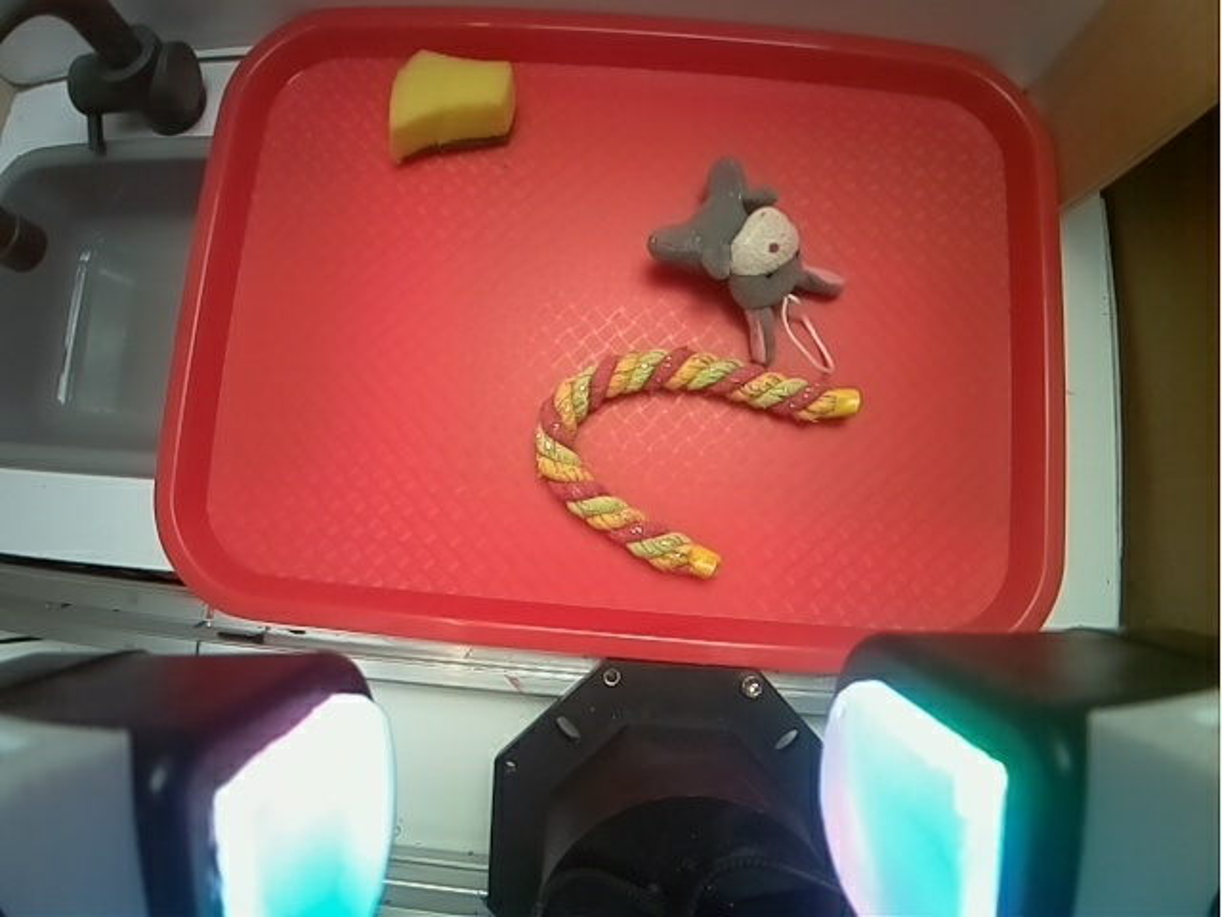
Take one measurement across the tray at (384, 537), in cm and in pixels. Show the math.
Actual size ≈ 42.2 cm
Edges: (184, 303), (1059, 372)
Apparent size = √((1059 − 184)² + (372 − 303)²) = 878 px
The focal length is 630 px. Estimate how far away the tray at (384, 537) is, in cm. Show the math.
Depth = focal length × actual size ÷ apparent size = 630 × 42.2 ÷ 878 = 30.3 cm
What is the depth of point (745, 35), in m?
0.294
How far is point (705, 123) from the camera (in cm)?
30.7
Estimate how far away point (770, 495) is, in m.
0.290
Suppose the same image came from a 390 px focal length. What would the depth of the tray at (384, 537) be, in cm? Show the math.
Depth = focal length × actual size ÷ apparent size = 390 × 42.2 ÷ 878 = 18.7 cm
